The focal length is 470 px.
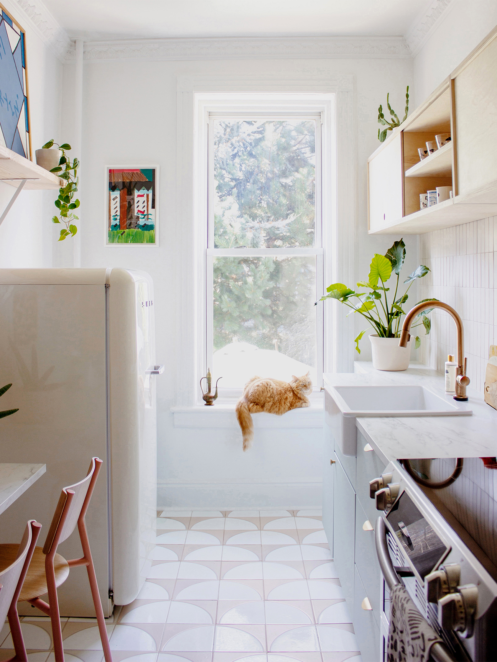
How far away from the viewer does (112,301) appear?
180cm

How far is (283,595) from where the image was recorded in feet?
6.66

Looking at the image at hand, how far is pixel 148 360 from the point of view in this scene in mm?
2059

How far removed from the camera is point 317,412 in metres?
2.82

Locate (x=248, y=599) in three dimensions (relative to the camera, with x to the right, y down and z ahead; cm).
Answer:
(0, 116, 201)

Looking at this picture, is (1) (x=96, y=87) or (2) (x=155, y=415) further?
(1) (x=96, y=87)

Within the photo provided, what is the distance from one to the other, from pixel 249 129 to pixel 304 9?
73 cm

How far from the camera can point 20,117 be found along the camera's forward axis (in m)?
2.10

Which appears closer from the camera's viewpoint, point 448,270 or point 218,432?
point 448,270

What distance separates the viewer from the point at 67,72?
2775 millimetres

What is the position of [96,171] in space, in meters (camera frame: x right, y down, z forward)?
(-0.91, -0.96, 2.80)

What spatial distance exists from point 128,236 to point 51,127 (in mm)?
746

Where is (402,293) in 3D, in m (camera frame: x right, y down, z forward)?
(0.91, -0.22, 2.76)

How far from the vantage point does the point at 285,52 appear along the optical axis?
107 inches

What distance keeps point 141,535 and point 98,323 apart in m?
0.92

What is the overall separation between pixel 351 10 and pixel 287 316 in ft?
5.59

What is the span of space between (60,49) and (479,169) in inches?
97.6

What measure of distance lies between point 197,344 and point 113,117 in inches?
57.5

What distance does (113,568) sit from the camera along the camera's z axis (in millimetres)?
1870

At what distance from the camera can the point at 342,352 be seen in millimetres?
2812

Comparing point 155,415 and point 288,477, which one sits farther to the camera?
point 288,477
